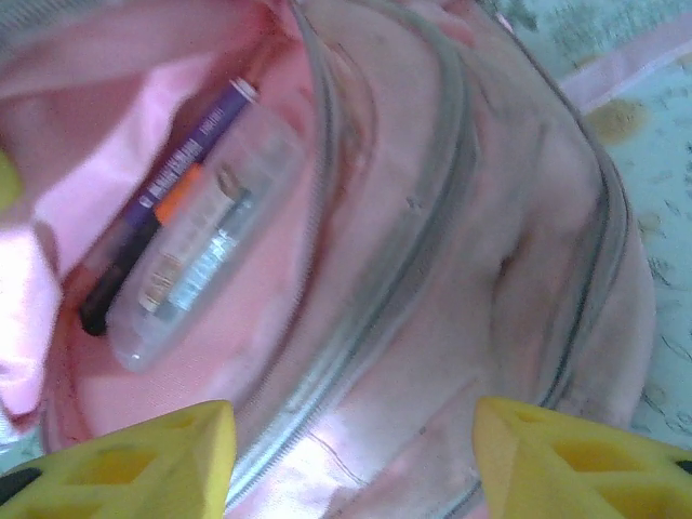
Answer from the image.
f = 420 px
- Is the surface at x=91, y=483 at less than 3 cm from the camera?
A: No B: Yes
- A
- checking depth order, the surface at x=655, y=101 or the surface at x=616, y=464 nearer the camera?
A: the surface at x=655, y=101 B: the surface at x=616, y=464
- B
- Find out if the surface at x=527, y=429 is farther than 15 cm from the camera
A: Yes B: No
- B
